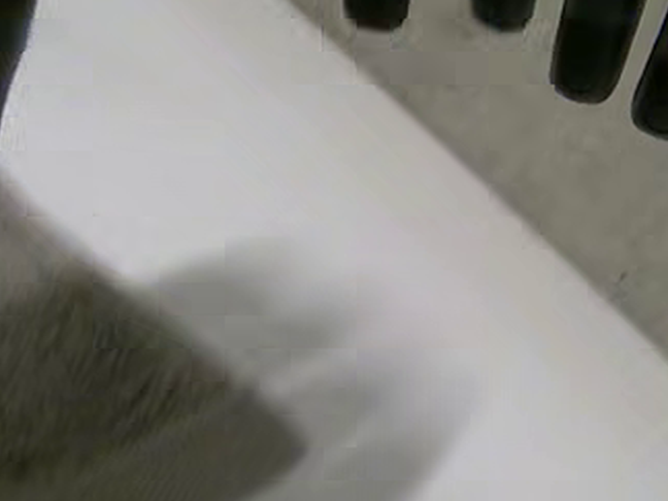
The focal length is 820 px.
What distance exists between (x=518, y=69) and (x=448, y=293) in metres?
0.21

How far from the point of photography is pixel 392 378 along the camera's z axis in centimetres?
29.7

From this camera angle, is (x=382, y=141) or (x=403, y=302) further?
(x=382, y=141)

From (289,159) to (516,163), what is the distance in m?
0.20

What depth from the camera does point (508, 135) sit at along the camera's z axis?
21.13 inches

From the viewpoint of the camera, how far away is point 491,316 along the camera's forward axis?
39.1 centimetres

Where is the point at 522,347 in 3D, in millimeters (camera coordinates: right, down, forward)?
(90, 47, 385)

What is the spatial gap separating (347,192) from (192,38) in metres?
0.11

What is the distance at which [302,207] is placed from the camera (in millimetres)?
361

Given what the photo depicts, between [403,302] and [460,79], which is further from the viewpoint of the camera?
[460,79]

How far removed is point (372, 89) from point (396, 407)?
12.22 inches

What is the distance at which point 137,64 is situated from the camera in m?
0.36

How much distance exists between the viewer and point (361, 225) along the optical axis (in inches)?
15.11

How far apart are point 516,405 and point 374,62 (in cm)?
30.1

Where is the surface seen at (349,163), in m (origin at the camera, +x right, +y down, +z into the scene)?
(0.008, -0.045, 0.430)

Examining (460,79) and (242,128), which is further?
(460,79)

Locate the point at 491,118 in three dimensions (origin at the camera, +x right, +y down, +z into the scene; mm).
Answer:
(104, -86, 539)

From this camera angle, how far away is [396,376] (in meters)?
0.30

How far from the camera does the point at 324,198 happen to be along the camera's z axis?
0.38 meters

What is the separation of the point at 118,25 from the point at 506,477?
0.860ft

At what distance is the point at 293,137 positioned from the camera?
412mm
